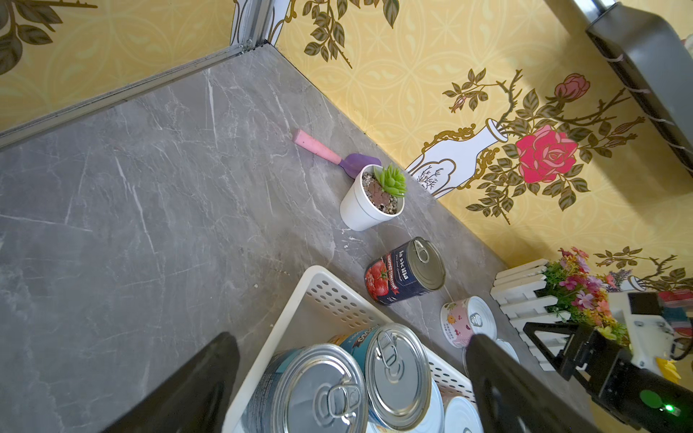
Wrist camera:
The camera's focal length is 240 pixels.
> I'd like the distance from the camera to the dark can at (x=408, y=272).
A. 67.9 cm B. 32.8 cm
B. 32.8 cm
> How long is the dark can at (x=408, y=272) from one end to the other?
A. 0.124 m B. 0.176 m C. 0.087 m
A. 0.124 m
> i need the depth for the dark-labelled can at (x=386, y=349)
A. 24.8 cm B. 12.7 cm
A. 24.8 cm
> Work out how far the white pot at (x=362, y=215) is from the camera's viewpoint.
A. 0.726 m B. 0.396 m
B. 0.396 m
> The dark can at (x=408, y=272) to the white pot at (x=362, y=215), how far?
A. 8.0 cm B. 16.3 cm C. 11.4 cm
C. 11.4 cm
